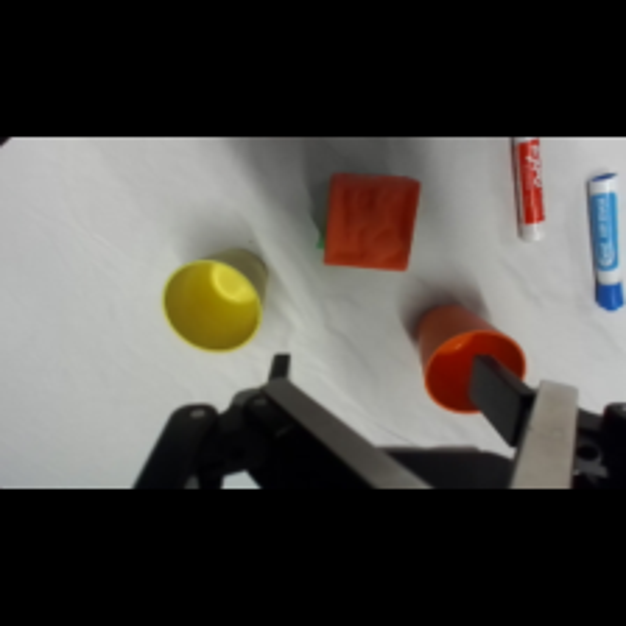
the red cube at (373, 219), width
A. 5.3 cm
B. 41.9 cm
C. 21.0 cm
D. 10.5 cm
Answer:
A
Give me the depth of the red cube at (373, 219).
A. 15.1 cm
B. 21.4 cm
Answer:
B
